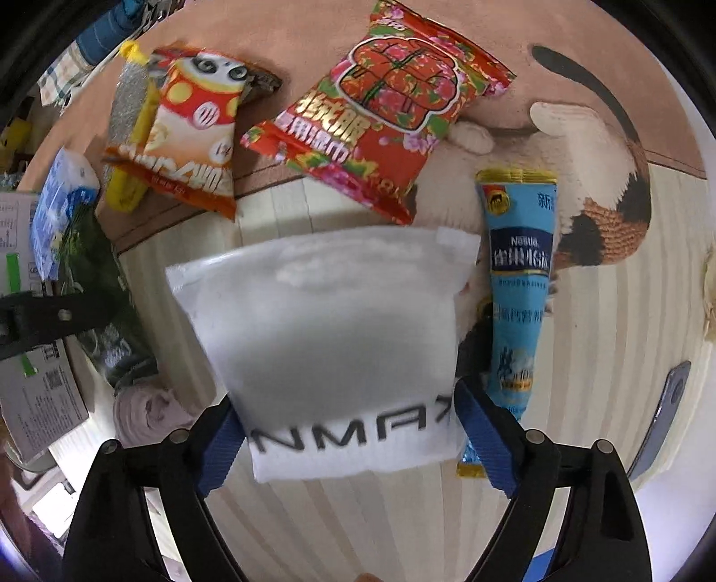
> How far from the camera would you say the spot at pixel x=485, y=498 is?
From the lens, the spot at pixel x=485, y=498 is about 0.186 metres away.
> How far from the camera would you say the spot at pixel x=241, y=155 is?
From the lens, the spot at pixel x=241, y=155 is about 0.146 metres away.
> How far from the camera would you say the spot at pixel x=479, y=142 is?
From the lens, the spot at pixel x=479, y=142 is about 0.137 metres away.
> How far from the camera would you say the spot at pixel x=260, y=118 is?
From the lens, the spot at pixel x=260, y=118 is about 0.139 metres away.
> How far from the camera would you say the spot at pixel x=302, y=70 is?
From the lens, the spot at pixel x=302, y=70 is about 0.133 metres away.
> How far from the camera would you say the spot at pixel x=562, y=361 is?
From the lens, the spot at pixel x=562, y=361 is about 0.161 metres away.
